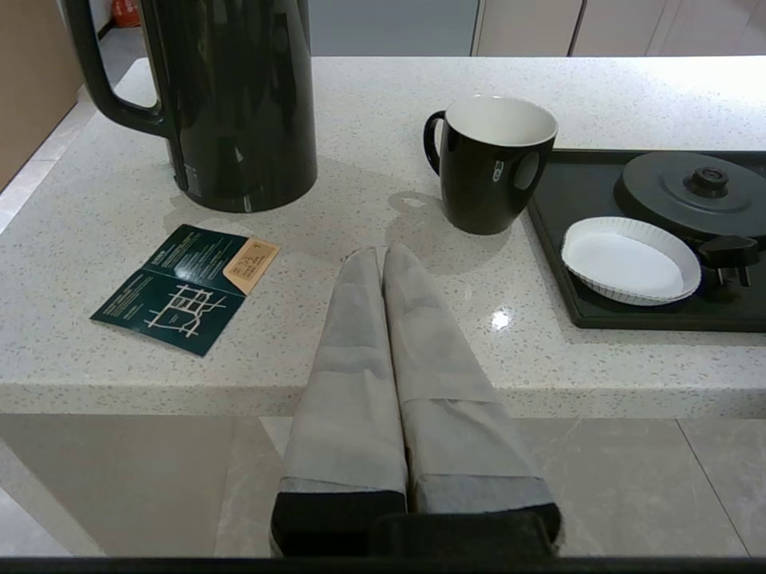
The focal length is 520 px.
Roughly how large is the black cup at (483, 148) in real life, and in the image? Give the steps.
Actual span ≈ 12.1 cm
Edge pixels: (454, 226), (504, 96)
Span in pixels = √((504 - 454)² + (226 - 96)²) = 139 px
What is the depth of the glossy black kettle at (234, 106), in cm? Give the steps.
Actual span ≈ 18.3 cm
Edge pixels: (96, 106), (313, 106)
Span in pixels = 313 - 96 = 217 px
Depth = focal length × actual span / span in pixels = 520 × 18.3 / 217 = 43.9 cm
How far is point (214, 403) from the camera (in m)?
0.357
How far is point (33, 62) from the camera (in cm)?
224.6
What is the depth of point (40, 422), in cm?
43.9
